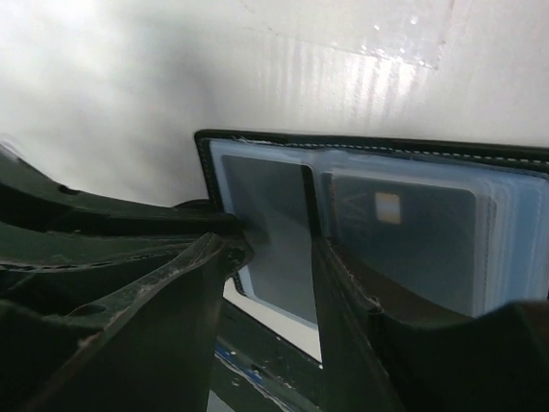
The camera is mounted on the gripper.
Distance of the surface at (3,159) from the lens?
approximately 15.7 cm

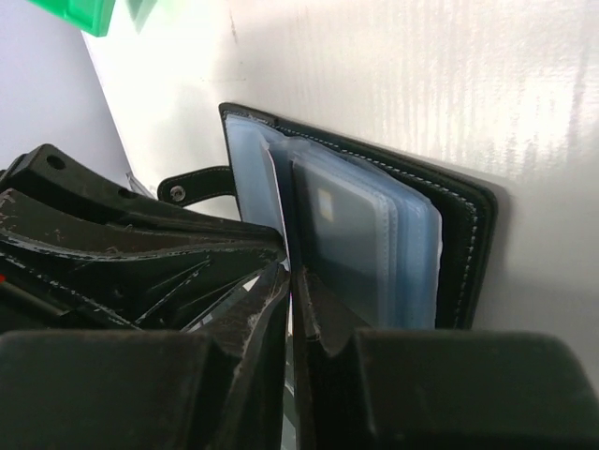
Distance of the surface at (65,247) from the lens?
approximately 14.6 cm

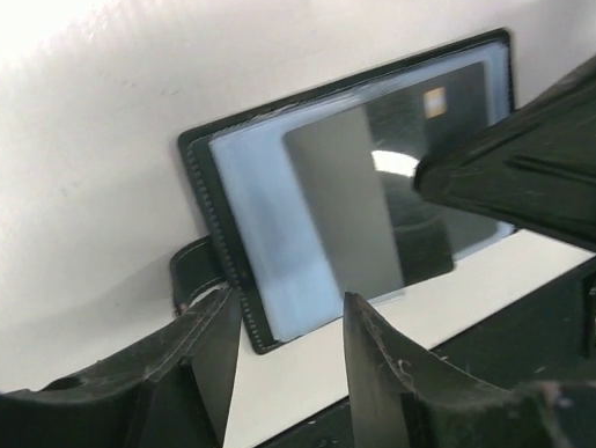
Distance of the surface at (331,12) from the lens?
approximately 17.6 cm

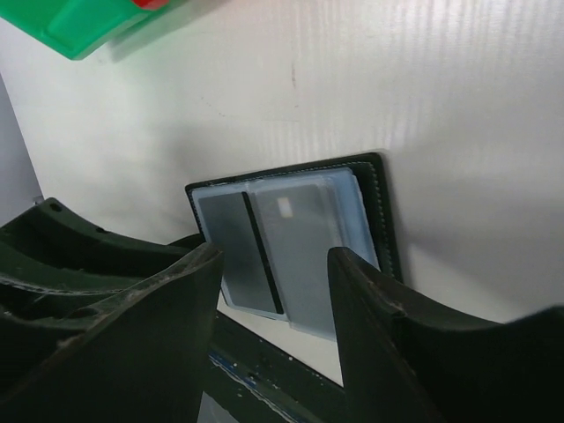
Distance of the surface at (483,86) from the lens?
approximately 12.0 cm

